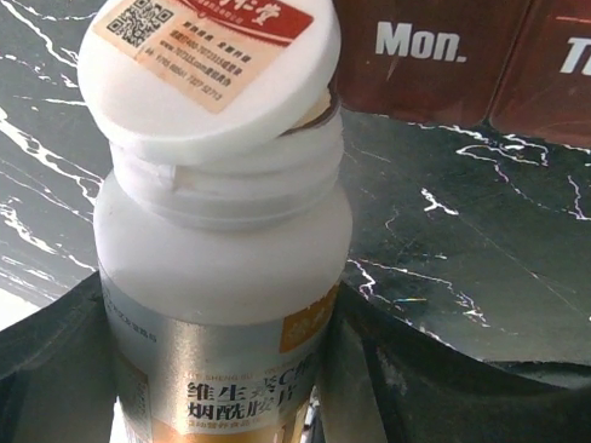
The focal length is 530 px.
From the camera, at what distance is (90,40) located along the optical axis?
0.251 ft

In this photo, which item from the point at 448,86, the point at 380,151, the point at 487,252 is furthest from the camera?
the point at 487,252

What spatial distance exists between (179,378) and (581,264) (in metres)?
0.140

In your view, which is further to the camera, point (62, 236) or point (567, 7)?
point (62, 236)

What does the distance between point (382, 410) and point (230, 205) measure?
1.53 inches

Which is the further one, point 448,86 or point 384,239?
point 384,239

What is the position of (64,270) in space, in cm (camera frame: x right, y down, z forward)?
(-17.1, 3.7, 37.0)

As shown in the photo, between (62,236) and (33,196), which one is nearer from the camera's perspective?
(33,196)

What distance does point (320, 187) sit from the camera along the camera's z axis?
85 mm

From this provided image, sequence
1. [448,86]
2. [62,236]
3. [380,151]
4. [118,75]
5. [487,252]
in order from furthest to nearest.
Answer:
[62,236] → [487,252] → [380,151] → [448,86] → [118,75]

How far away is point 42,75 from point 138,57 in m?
0.110

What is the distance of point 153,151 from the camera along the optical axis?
0.229 ft

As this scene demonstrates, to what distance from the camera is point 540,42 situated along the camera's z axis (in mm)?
83

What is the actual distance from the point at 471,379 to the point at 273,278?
3.2 centimetres

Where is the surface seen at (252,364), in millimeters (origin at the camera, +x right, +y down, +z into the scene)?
(-8, 26, 97)

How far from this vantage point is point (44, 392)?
2.97 inches

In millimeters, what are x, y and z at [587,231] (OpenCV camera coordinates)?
(84, 3, 164)

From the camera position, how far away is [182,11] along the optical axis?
7.6cm

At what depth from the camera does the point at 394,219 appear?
18.5 centimetres

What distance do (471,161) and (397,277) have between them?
8.7 cm

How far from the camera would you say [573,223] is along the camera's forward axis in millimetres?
162

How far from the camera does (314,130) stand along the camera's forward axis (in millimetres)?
77

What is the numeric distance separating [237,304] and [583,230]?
121 mm
